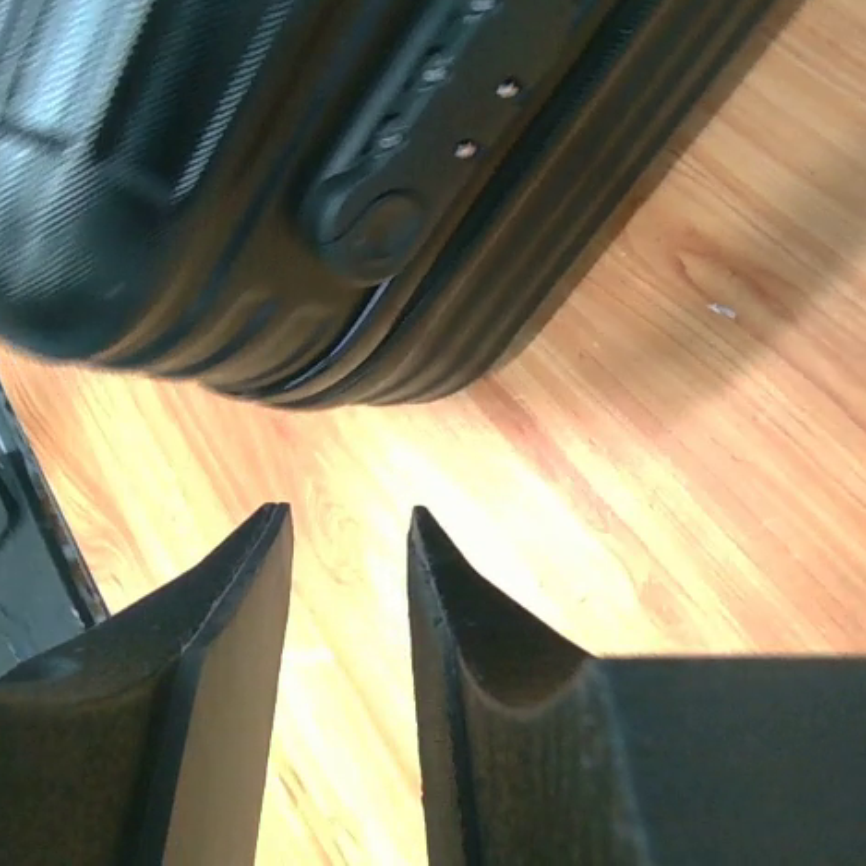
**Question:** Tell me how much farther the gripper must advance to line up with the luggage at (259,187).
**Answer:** roughly 6.6 cm

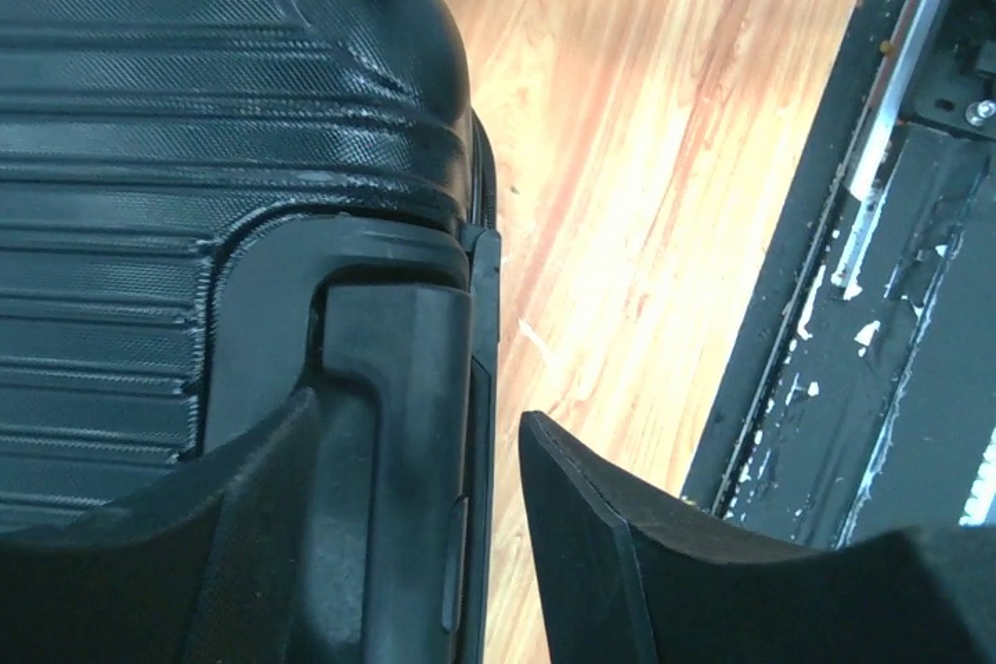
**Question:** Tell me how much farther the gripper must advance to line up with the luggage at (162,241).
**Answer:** roughly 4.7 cm

